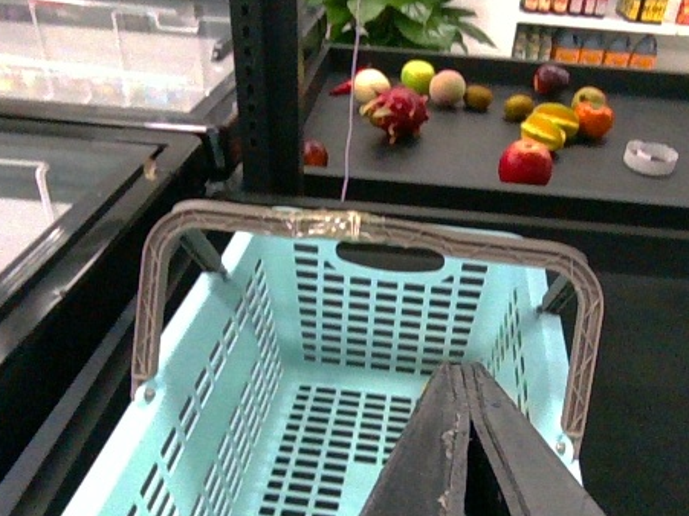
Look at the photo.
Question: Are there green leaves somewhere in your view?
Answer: Yes, at the top.

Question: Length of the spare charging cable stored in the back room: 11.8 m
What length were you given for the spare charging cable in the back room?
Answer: The spare charging cable is listed as 11.8 m long.

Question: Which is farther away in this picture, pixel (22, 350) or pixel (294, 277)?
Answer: pixel (294, 277)

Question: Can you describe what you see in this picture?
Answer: An empty light teal shopping basket with a raised handle sits in front of a dark shelf holding assorted fruit, a white ring-shaped roll and some green leaves, with a glass-topped case on the left and packaged goods in the background.

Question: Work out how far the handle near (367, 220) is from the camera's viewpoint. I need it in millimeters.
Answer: 370 mm

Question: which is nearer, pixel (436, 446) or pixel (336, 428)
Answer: pixel (436, 446)

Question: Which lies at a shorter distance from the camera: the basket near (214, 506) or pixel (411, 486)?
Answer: pixel (411, 486)

